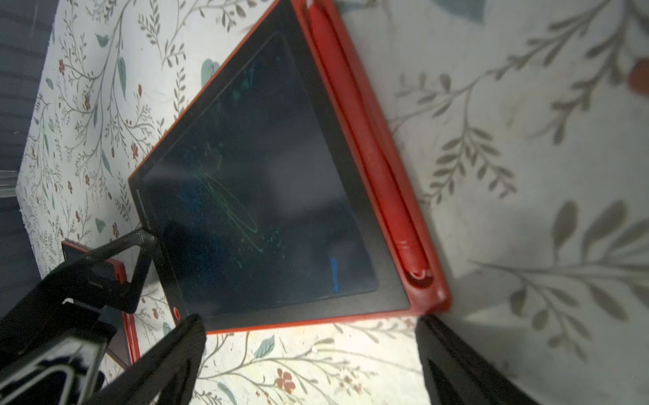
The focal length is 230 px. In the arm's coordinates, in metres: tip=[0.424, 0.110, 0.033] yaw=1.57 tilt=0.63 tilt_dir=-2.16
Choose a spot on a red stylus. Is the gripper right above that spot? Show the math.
Red stylus: at (369, 151)
Going straight down, the gripper lands at: (336, 303)
Gap right in the image ≈ 0.015 m
Gap up in the image ≈ 0.069 m
Image right, in the arm's axes = (cos(yaw), sin(yaw)) = (cos(1.57), sin(1.57)) = (0.001, 1.000)
Image up, in the arm's axes = (-sin(yaw), cos(yaw)) = (-1.000, 0.001)
Move = gap right × image right + gap up × image up = 0.015 × (0.001, 1.000) + 0.069 × (-1.000, 0.001) = (-0.069, 0.015) m
Goal = tip + move = (0.424, 0.110) + (-0.069, 0.015) = (0.355, 0.125) m
Length of the move = √((-0.069)² + 0.015²) = 0.071 m
Lined up (within 0.02 m)? 0.071 ≥ 0.02, so no
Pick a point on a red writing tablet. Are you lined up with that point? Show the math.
Red writing tablet: at (267, 183)
Going straight down, the gripper lands at: (336, 303)
Gap right in the image ≈ -0.040 m
Gap up in the image ≈ 0.054 m
Image right, in the arm's axes = (cos(yaw), sin(yaw)) = (cos(1.57), sin(1.57)) = (0.001, 1.000)
Image up, in the arm's axes = (-sin(yaw), cos(yaw)) = (-1.000, 0.001)
Move = gap right × image right + gap up × image up = -0.040 × (0.001, 1.000) + 0.054 × (-1.000, 0.001) = (-0.054, -0.040) m
Goal = tip + move = (0.424, 0.110) + (-0.054, -0.040) = (0.370, 0.070) m
Length of the move = √((-0.054)² + (-0.040)²) = 0.067 m
Lined up (within 0.02 m)? 0.067 ≥ 0.02, so no
